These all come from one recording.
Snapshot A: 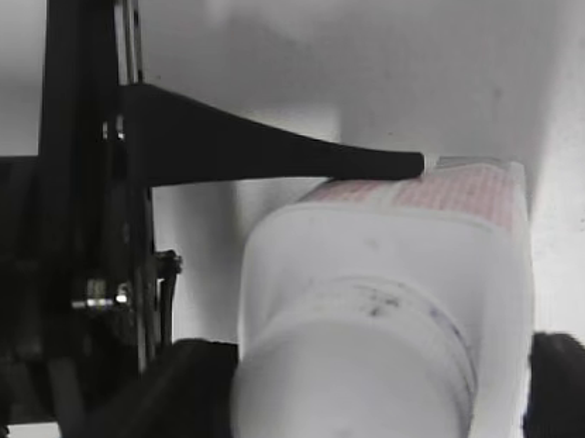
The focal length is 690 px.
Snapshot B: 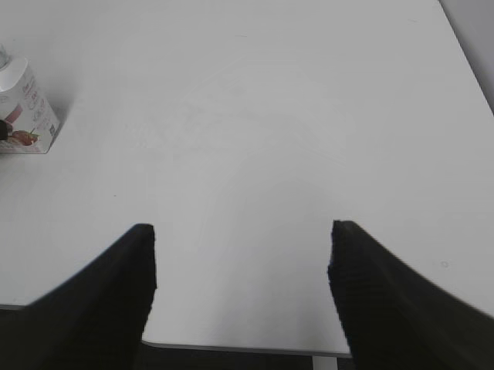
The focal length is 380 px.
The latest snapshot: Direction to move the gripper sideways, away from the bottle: right.
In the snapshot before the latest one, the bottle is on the right.
